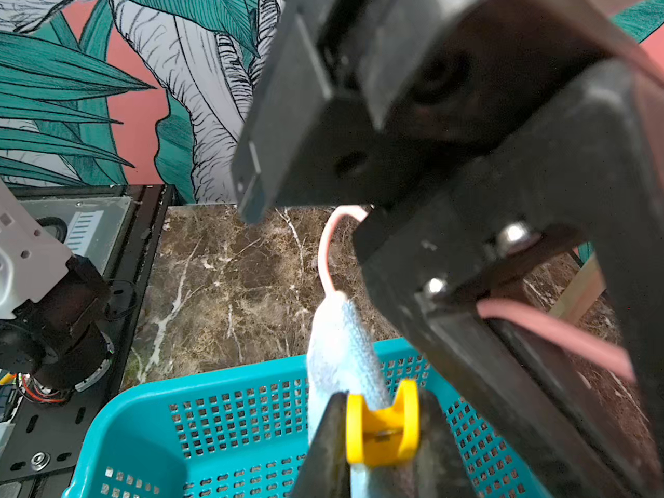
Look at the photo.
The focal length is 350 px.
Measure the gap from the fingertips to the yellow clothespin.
0.012 metres
